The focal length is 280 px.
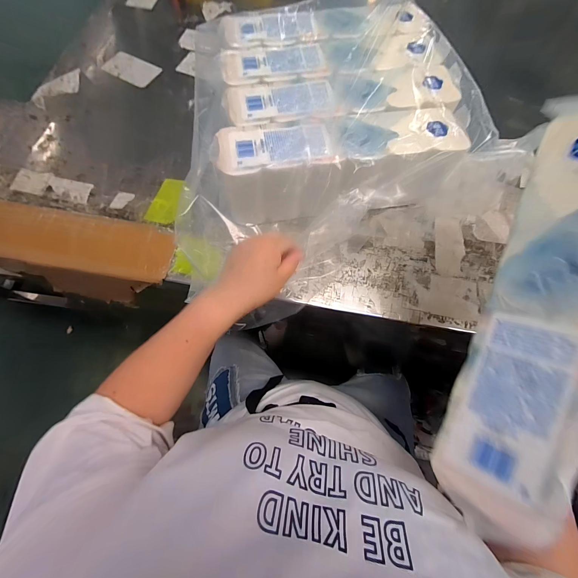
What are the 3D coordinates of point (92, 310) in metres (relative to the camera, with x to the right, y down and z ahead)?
(-0.845, 0.092, 1.212)

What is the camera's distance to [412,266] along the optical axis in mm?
504

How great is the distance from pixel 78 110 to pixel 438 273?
0.822 meters

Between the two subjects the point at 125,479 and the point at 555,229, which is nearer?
the point at 125,479

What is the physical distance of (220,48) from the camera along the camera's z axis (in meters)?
0.495

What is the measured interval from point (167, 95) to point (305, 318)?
83.7 centimetres

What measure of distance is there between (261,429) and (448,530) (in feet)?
0.625

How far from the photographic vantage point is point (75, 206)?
0.532 metres

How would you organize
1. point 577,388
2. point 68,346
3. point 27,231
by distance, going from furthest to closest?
point 68,346, point 27,231, point 577,388

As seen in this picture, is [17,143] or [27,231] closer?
[27,231]

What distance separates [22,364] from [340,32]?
4.900 ft

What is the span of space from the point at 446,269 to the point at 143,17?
957 millimetres

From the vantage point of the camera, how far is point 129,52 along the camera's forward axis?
67.8cm

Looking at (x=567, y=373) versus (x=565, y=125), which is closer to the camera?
(x=567, y=373)

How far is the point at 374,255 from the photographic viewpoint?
510 millimetres

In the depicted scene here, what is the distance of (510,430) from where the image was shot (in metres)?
0.246

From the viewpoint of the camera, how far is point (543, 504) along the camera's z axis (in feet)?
0.727

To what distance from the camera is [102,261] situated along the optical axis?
0.493 meters

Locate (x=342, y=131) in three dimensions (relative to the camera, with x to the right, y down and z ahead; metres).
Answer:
(0.084, -0.245, 0.438)

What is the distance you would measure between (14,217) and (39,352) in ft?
2.906

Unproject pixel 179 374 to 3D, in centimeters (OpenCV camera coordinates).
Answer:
(-13.0, 10.1, 33.3)

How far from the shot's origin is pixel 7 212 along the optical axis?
1.700 ft

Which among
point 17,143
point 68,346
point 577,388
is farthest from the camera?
point 68,346
